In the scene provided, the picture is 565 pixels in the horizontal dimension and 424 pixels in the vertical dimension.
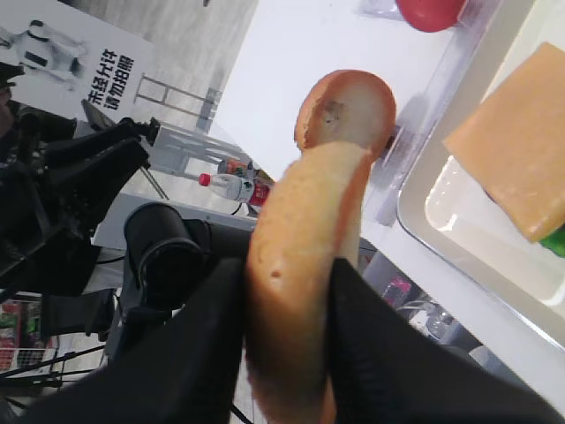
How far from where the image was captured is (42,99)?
2846 mm

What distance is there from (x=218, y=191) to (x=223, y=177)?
44 millimetres

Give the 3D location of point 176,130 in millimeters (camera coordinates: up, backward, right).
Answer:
(209, -1332, -336)

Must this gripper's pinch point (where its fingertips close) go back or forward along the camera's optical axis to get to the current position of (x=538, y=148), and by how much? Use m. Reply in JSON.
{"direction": "forward", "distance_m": 0.123}

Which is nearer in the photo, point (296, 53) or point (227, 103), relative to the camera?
point (296, 53)

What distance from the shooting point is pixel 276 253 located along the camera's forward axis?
10.1 cm

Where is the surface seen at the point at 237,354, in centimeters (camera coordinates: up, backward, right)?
(-3.8, -10.6, -1.2)

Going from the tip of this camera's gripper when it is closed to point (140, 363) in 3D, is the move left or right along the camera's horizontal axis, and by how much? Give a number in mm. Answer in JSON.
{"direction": "left", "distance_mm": 22}

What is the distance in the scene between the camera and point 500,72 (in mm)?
339

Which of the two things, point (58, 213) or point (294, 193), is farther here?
point (58, 213)

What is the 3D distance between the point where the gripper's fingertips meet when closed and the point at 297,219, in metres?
0.03

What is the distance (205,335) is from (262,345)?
2.8 centimetres

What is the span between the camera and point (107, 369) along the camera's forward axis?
0.07m

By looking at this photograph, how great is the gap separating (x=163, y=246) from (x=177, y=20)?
4.53 meters

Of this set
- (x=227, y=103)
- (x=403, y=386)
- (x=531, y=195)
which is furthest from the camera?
(x=227, y=103)

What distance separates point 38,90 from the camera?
9.235 ft

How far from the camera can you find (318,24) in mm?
569

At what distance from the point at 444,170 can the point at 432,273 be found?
0.09m

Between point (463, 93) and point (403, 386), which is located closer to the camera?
point (403, 386)

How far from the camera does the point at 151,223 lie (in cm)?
45.3

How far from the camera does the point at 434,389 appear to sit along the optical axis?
60mm

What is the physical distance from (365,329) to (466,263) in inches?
10.03

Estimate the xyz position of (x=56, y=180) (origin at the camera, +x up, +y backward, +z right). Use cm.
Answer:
(1.4, -34.6, -18.2)

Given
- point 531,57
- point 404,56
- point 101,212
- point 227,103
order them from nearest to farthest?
point 531,57
point 101,212
point 404,56
point 227,103

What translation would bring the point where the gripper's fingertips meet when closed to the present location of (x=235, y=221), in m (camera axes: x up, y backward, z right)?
(-0.034, -0.975, -0.126)

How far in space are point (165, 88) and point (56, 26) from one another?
3.016ft

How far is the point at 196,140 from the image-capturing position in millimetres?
1376
